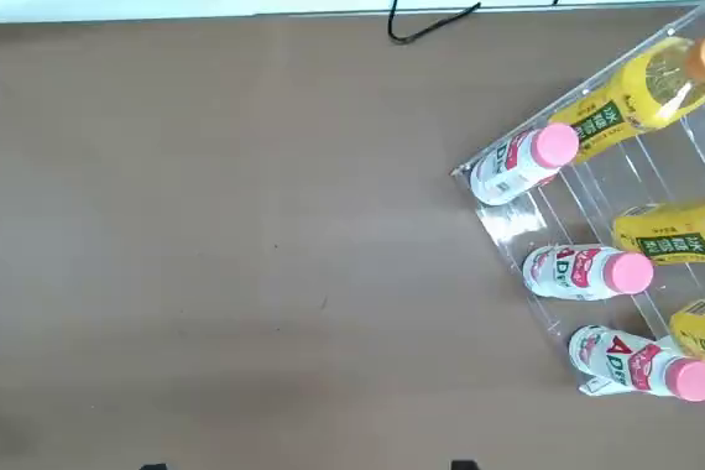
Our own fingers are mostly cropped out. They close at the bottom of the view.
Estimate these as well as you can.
> Robot, how far are your fingertips from the bottle near <662, 84> (mm)? Reply in plain English.
Straight-line range from the fingertips to the bottle near <662, 84>: 395 mm.
> Question for the scene: gripper goes 200 mm ahead in its facing direction — is the pink cap near <554, 146> still beyond it? Write 1 for yes and 0 for no.
1
> how much do i slide the jaws over and up or down so they're lined up on the pink cap near <554, 146>
I need it in mm. Use a full sentence.
Centering the claw on the pink cap near <554, 146> means moving it 204 mm to the right and 160 mm up.
